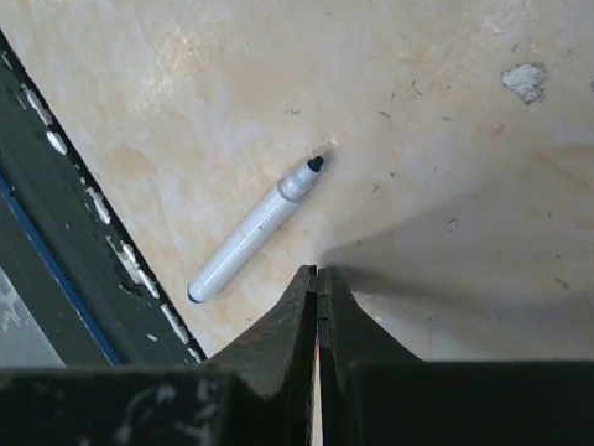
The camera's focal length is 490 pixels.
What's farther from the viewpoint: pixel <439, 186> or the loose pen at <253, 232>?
The loose pen at <253, 232>.
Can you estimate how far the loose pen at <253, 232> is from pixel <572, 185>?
About 9.2 cm.
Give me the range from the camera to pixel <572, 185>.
About 10.0 cm.
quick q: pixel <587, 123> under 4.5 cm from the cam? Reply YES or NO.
NO.
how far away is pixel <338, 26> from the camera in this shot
About 11.7 cm.
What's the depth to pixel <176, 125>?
About 16.5 cm.
